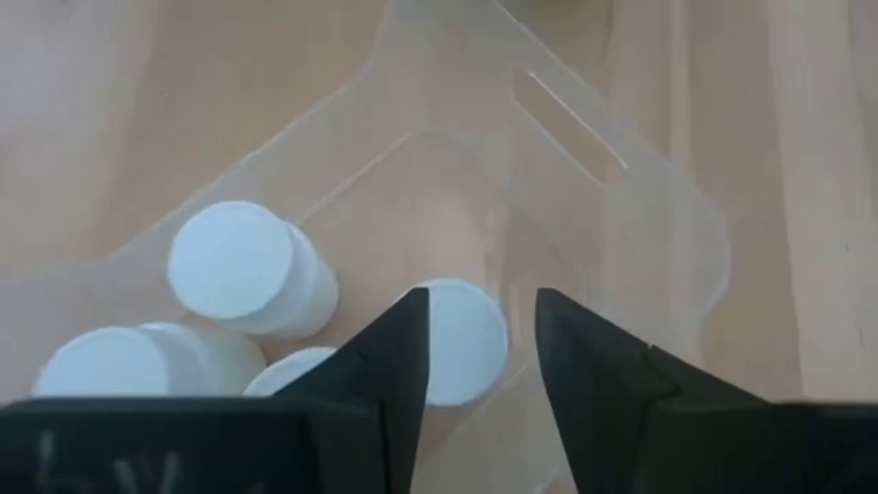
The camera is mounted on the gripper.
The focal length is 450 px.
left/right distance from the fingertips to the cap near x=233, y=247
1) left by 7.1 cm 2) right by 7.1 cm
1

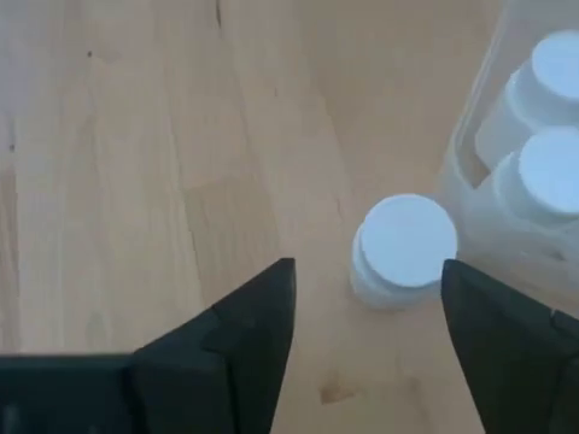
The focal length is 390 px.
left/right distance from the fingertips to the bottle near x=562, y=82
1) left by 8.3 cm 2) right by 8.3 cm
2

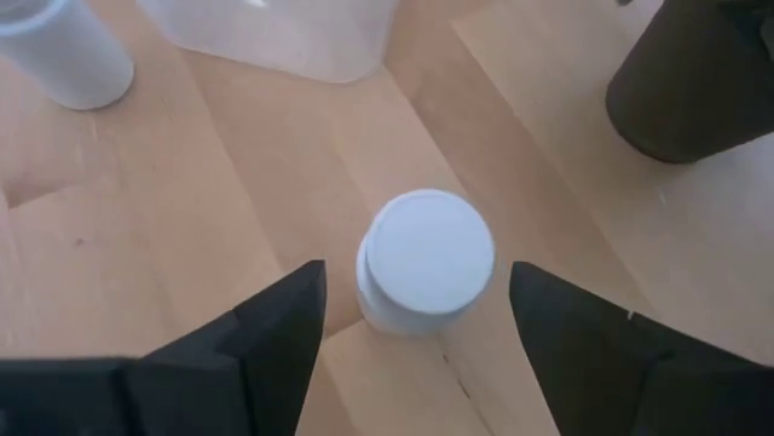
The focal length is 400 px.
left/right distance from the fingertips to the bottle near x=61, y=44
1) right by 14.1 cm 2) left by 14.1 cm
2

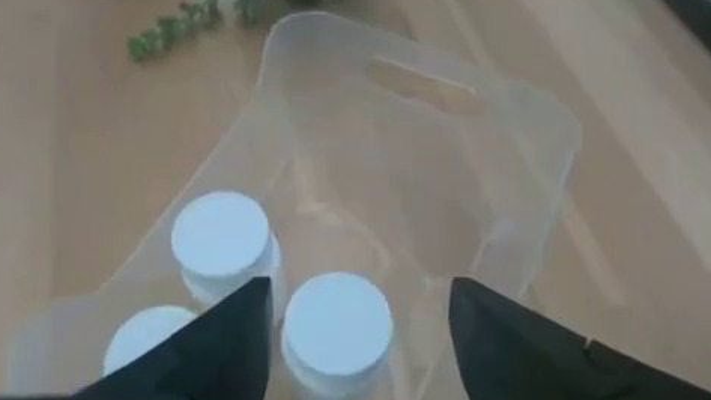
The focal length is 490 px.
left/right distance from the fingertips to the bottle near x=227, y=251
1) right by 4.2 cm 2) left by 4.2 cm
2

